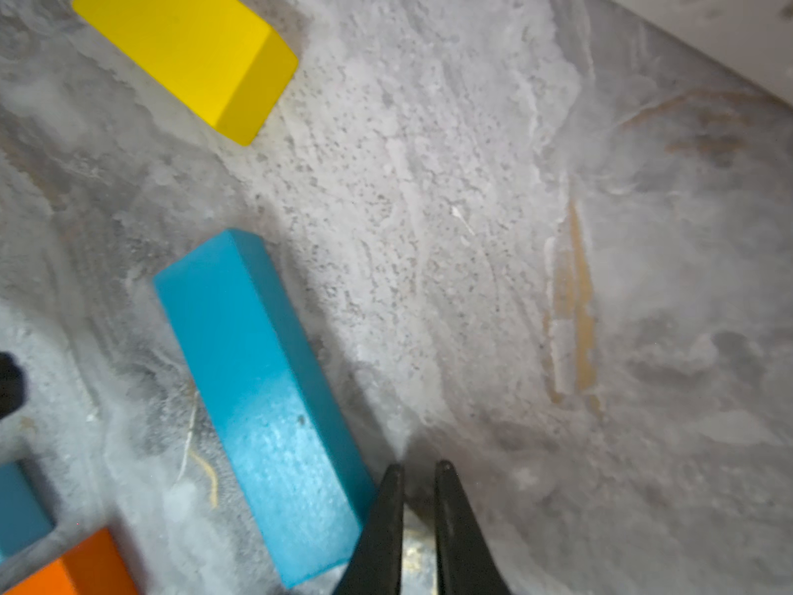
end-effector offset to the teal block at column 304, row 480 - left 3.2 centimeters, up 0.6 centimeters, back 0.4 centimeters
end-effector offset to the short yellow block at column 205, row 46 - left 6.0 centimeters, up 10.4 centimeters, forward 4.6 centimeters
